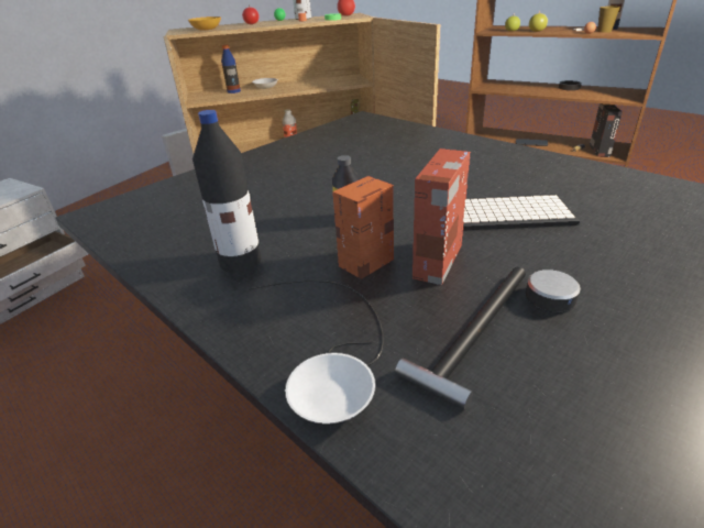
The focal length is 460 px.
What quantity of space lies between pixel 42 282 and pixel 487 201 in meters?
2.034

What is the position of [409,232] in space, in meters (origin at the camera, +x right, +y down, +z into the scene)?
(0.130, -0.071, 1.037)

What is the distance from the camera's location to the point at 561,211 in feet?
3.447

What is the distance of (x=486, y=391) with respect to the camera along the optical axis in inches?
25.74

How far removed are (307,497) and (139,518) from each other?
0.485 metres

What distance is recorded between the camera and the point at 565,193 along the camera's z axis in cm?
116.0

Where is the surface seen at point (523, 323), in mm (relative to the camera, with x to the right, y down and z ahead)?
(285, 100, 766)

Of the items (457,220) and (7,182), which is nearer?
(457,220)

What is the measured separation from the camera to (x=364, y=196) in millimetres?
821

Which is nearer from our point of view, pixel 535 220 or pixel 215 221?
pixel 215 221

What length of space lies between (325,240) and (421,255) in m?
0.263

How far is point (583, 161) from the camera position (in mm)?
1324

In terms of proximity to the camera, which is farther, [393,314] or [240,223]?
[240,223]

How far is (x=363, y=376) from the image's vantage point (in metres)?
0.665

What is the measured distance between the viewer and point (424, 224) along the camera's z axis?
0.813m

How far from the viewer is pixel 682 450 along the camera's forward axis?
0.562m

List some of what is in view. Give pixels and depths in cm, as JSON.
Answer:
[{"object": "bottle", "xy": [226, 196], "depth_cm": 84.7}, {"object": "can", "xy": [552, 290], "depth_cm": 77.9}, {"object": "keyboard", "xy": [517, 212], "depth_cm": 105.2}, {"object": "hammer", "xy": [460, 349], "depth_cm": 69.2}]

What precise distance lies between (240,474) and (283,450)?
14.7 centimetres
